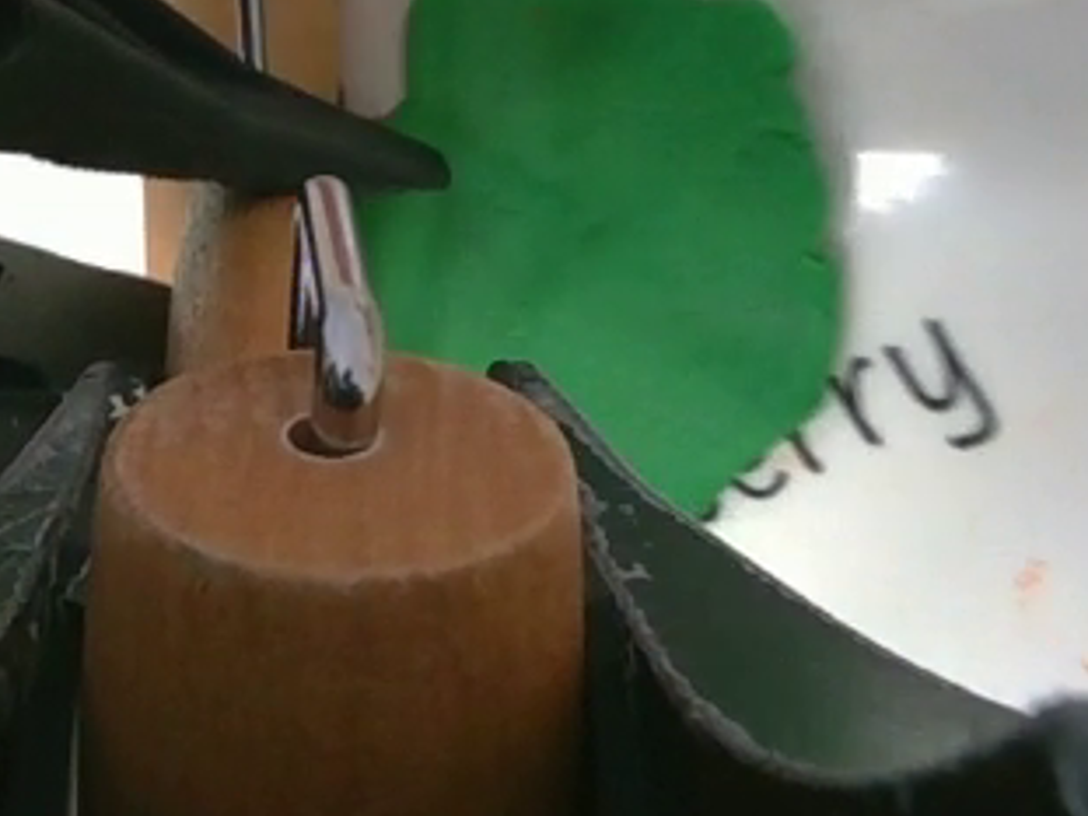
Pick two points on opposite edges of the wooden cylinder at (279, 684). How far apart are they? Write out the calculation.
Real size ~ 2.4 cm
Edges: (85, 684), (582, 684)
Size in pixels = 582 - 85 = 497 px
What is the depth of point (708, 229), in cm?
20.3
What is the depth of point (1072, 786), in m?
0.033
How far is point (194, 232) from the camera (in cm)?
18.5
